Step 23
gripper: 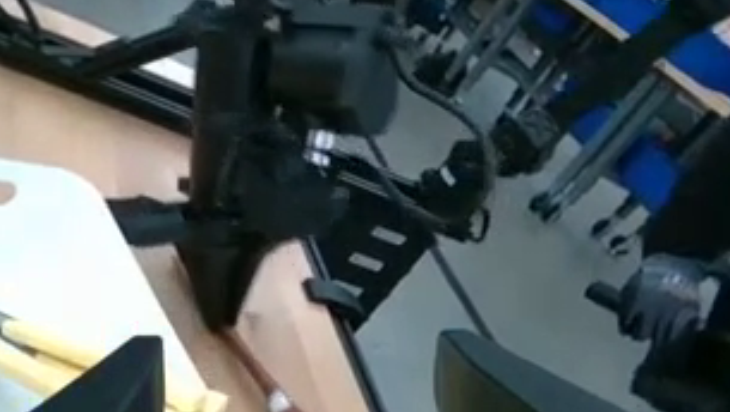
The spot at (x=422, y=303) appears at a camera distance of 287 cm.
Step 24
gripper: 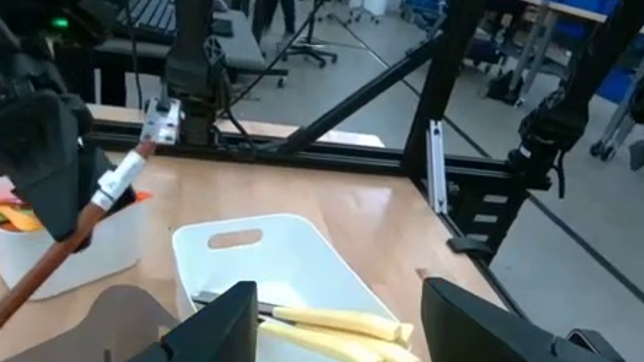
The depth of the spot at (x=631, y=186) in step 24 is 360 cm.
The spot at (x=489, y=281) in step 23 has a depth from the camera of 337 cm.
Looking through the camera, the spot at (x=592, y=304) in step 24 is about 215 cm away.
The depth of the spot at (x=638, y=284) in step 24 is 237 cm.
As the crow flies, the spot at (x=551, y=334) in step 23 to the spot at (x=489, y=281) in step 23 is 32 cm.
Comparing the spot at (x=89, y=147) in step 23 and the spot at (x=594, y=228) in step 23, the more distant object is the spot at (x=594, y=228) in step 23.
